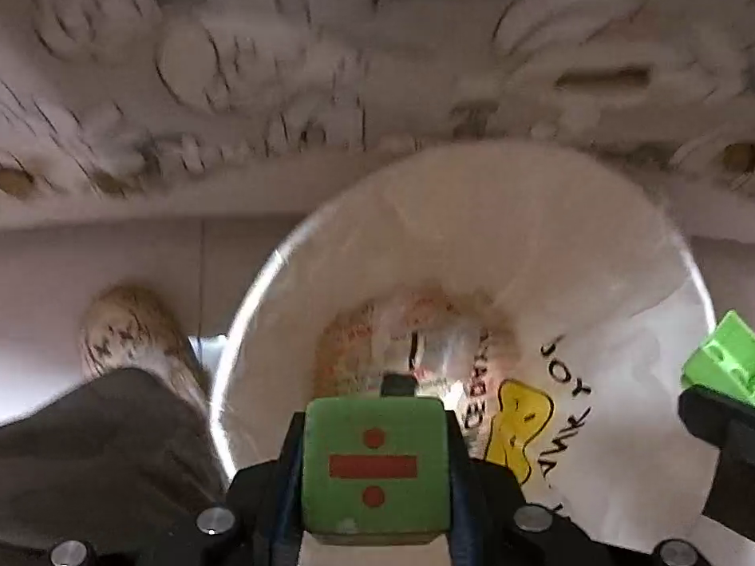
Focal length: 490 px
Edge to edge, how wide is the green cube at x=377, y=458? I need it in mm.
The green cube at x=377, y=458: about 27 mm.
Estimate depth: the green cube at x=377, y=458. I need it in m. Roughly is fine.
Roughly 0.09 m from the viewpoint.
